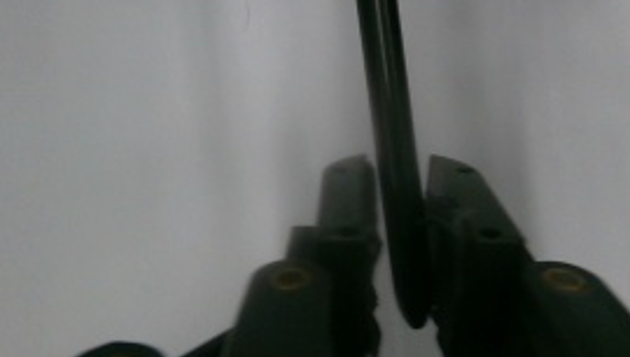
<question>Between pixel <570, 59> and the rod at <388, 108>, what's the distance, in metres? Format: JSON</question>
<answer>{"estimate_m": 0.108}</answer>
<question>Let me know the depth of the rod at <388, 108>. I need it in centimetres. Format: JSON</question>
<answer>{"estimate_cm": 9.2}</answer>
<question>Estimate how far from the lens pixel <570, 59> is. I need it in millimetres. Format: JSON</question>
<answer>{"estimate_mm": 167}</answer>
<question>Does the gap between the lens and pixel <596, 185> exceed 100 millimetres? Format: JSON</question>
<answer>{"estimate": true}</answer>
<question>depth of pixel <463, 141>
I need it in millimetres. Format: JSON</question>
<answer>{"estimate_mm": 157}</answer>
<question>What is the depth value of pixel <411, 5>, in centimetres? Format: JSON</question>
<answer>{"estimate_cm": 16.0}</answer>
